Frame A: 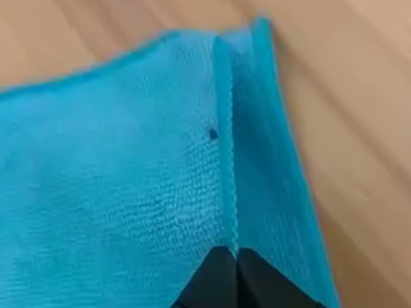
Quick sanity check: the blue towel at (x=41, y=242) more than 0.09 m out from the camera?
yes
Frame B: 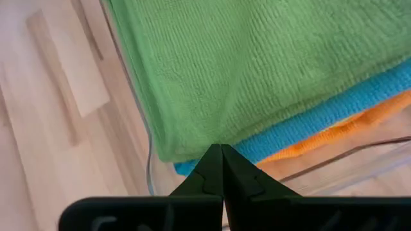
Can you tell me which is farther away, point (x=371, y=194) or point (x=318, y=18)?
point (x=371, y=194)
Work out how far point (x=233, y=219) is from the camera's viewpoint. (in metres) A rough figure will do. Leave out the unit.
0.08
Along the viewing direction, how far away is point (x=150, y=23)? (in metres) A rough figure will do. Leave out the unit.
0.15
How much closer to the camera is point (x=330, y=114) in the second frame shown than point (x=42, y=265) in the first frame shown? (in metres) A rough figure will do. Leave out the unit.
0.05
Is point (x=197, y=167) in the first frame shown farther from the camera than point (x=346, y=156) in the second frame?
no
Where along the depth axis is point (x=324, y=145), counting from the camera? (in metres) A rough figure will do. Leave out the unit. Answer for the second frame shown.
0.19
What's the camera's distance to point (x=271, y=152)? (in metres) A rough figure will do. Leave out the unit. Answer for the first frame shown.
0.14
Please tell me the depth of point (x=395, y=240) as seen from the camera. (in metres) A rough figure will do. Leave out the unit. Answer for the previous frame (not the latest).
0.13
